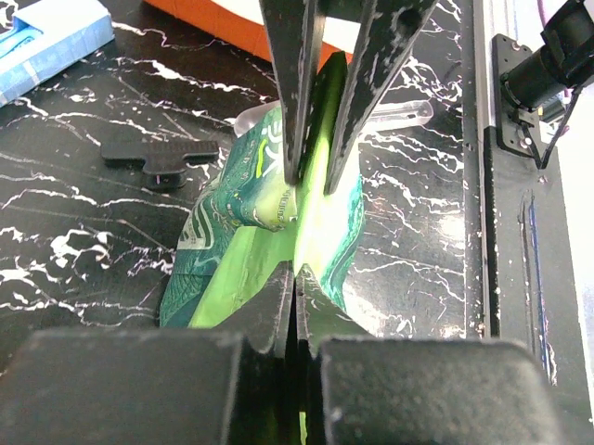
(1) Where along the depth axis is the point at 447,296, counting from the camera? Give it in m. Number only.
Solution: 0.384
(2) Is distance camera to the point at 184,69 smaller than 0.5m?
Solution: Yes
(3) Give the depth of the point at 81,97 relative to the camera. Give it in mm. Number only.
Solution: 321
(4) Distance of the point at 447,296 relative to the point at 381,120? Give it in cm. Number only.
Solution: 20.6
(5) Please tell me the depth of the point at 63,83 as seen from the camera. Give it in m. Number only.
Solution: 0.319
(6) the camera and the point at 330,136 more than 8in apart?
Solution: No
